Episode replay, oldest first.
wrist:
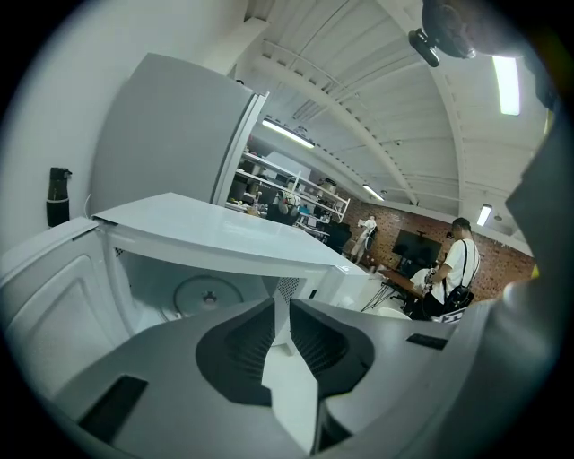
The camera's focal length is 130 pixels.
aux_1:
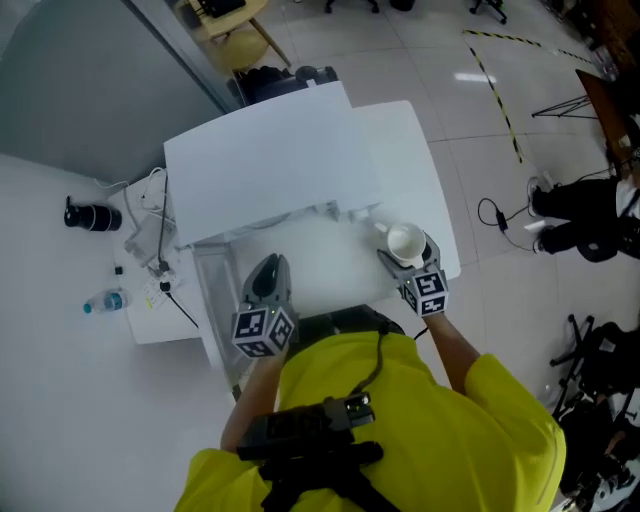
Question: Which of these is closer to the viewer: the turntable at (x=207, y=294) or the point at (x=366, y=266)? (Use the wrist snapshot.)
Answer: The turntable at (x=207, y=294).

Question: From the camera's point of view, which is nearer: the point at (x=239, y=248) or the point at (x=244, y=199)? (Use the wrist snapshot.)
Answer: The point at (x=239, y=248).

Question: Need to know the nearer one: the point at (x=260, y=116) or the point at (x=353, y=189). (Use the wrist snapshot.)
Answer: The point at (x=260, y=116).

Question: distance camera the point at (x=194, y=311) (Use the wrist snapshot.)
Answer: 0.8 feet.

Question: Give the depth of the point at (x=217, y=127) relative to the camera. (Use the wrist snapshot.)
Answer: 1.3 feet.

